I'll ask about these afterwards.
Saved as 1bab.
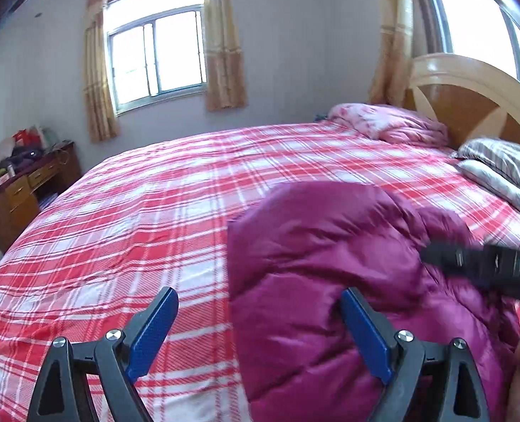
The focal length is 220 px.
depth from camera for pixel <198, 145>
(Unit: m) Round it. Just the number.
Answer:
0.9
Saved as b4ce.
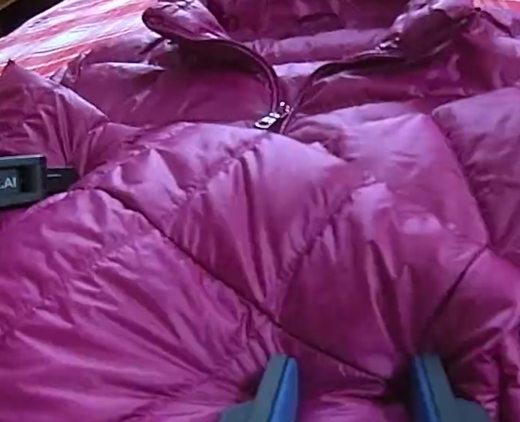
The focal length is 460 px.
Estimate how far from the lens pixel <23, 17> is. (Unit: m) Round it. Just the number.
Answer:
1.9
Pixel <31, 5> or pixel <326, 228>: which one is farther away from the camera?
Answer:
pixel <31, 5>
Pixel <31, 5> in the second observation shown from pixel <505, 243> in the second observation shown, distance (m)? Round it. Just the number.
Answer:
2.5
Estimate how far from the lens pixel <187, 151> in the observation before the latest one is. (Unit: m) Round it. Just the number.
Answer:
0.8
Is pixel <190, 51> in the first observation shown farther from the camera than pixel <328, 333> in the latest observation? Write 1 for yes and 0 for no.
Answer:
1
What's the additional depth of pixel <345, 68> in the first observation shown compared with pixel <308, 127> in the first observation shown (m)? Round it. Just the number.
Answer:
0.6
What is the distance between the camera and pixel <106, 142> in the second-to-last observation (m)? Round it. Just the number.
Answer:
1.8
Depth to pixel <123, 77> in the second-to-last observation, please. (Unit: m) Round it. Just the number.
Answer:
1.6
